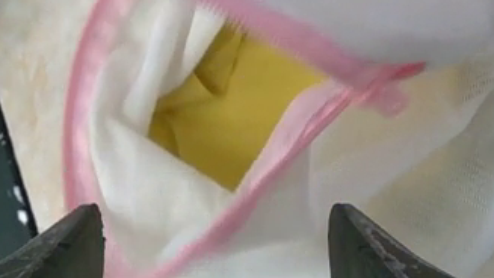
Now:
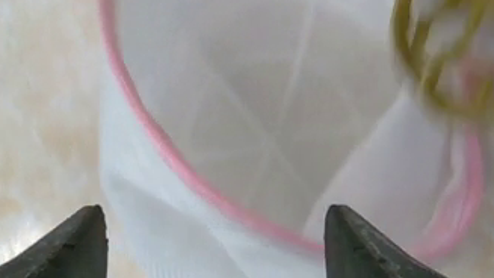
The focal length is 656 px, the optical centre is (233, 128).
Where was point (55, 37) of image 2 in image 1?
hidden
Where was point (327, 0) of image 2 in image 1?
out of view
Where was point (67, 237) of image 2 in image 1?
on the gripper
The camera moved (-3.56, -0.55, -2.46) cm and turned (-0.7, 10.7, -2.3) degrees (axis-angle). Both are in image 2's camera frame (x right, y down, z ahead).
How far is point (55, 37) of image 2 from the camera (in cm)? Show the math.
Match in image 1: hidden, so can't triangulate
Estimated depth ≈ 39.7 cm
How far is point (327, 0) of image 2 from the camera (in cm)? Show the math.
Match in image 1: out of view, so can't triangulate
Estimated depth ≈ 31.9 cm
